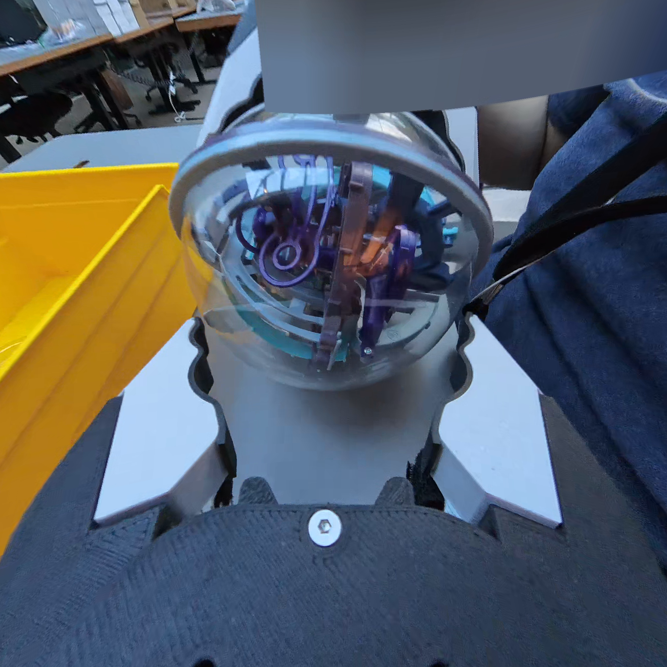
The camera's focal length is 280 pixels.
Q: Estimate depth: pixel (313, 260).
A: 0.106 m
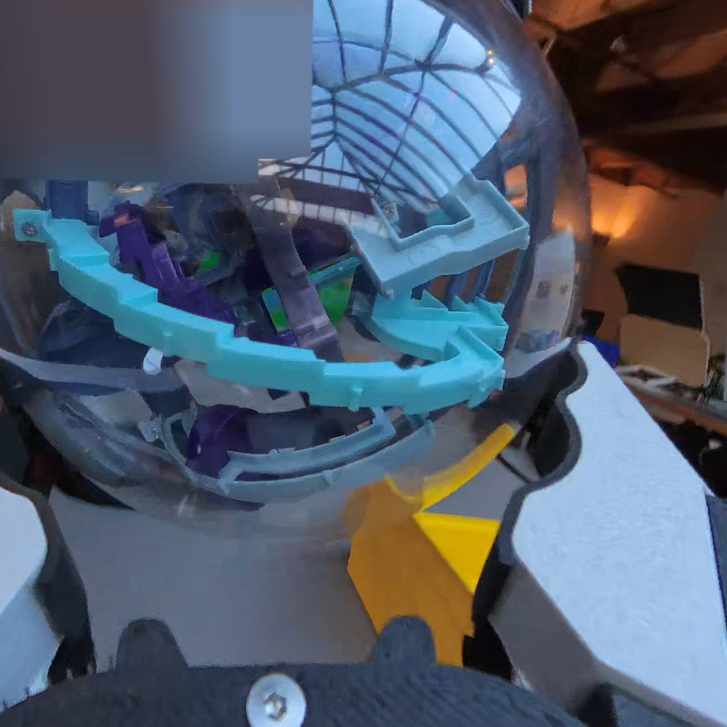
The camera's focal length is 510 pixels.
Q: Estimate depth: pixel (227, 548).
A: 0.387 m
